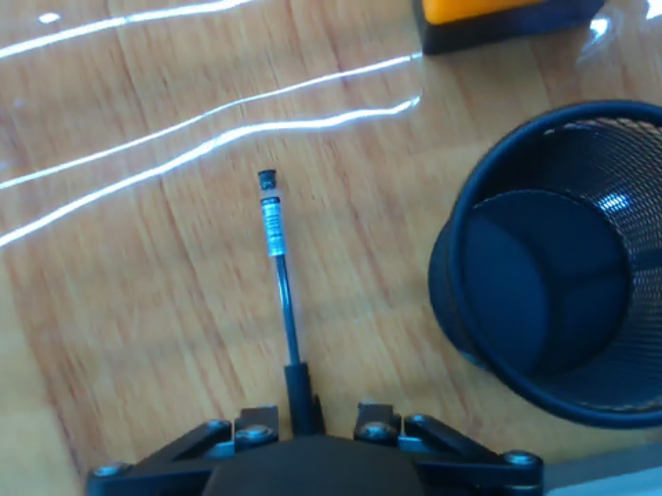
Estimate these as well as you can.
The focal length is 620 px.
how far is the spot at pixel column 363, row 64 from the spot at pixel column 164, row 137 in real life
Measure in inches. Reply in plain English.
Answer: The estimated distance from the spot at pixel column 363, row 64 to the spot at pixel column 164, row 137 is 3.7 inches.
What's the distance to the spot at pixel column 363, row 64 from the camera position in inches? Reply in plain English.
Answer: The spot at pixel column 363, row 64 sits 10.9 inches from the camera.
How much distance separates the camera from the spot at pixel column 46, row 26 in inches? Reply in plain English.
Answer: The spot at pixel column 46, row 26 sits 11.0 inches from the camera.
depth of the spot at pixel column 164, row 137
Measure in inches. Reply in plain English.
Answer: The spot at pixel column 164, row 137 has a depth from the camera of 10.9 inches.
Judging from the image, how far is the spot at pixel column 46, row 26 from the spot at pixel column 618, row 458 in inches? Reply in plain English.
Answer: The distance of the spot at pixel column 46, row 26 from the spot at pixel column 618, row 458 is about 12.2 inches.
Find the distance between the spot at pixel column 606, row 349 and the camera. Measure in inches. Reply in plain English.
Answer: Measured from the camera, the spot at pixel column 606, row 349 is 10.2 inches away.
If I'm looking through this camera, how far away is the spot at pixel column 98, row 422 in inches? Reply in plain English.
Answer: The spot at pixel column 98, row 422 has a depth from the camera of 10.8 inches.
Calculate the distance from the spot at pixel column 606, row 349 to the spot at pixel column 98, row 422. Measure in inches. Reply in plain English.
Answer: The vector from the spot at pixel column 606, row 349 to the spot at pixel column 98, row 422 has a length of 8.6 inches.
